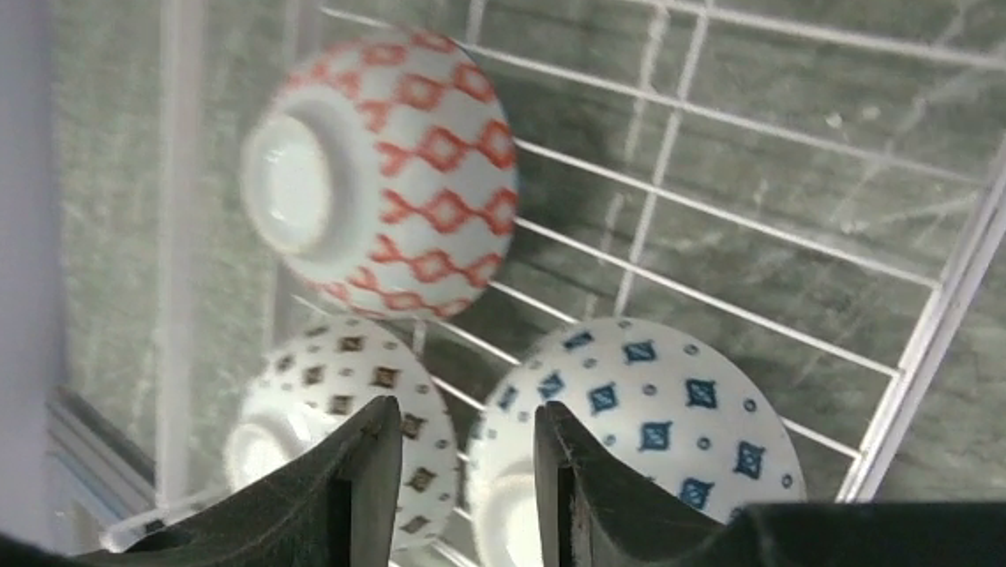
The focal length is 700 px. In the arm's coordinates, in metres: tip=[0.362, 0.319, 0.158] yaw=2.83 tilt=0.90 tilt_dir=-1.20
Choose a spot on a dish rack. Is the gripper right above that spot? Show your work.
Dish rack: at (682, 11)
Where the gripper would land: (652, 337)
Offset right in the image ≈ -0.023 m, ignoring height (the point only appears right of the landing spot because of the viewpoint)
Offset up in the image ≈ 0.106 m
Image right, in the arm's axes = (cos(yaw), sin(yaw)) = (cos(2.83), sin(2.83)) = (-0.952, 0.307)
Image up, in the arm's axes = (-sin(yaw), cos(yaw)) = (-0.307, -0.952)
Move = offset right · image right + offset up · image up = -0.023 · (-0.952, 0.307) + 0.106 · (-0.307, -0.952) = (-0.011, -0.108) m
Target = tip + move = (0.362, 0.319) + (-0.011, -0.108) = (0.351, 0.211) m
Length of the move = √((-0.011)² + (-0.108)²) = 0.109 m
Lined up (within 0.02 m)? 0.109 ≥ 0.02, so no
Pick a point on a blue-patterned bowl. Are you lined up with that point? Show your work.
Blue-patterned bowl: at (666, 403)
Where the gripper would land: (652, 337)
Offset right in the image ≈ 0.013 m
Offset up in the image ≈ -0.014 m
Image right, in the arm's axes = (cos(yaw), sin(yaw)) = (cos(2.83), sin(2.83)) = (-0.952, 0.307)
Image up, in the arm's axes = (-sin(yaw), cos(yaw)) = (-0.307, -0.952)
Move = offset right · image right + offset up · image up = 0.013 · (-0.952, 0.307) + (-0.014) · (-0.307, -0.952) = (-0.008, 0.017) m
Target = tip + move = (0.362, 0.319) + (-0.008, 0.017) = (0.354, 0.336) m
Length of the move = √((-0.008)² + 0.017²) = 0.019 m
Lined up (within 0.02 m)? 0.019 < 0.02, so yes
